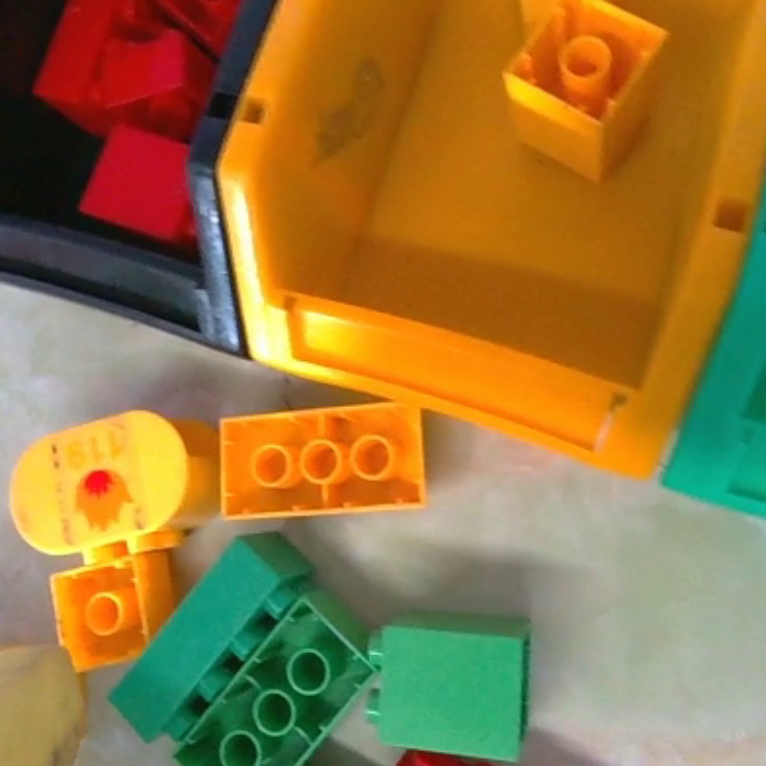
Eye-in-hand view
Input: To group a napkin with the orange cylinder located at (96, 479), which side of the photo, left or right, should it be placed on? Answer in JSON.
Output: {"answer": "left"}
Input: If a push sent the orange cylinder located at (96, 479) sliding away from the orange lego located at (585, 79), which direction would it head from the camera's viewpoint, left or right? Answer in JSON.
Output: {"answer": "left"}
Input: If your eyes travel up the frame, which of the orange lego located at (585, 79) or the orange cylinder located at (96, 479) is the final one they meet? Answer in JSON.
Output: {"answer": "the orange lego"}
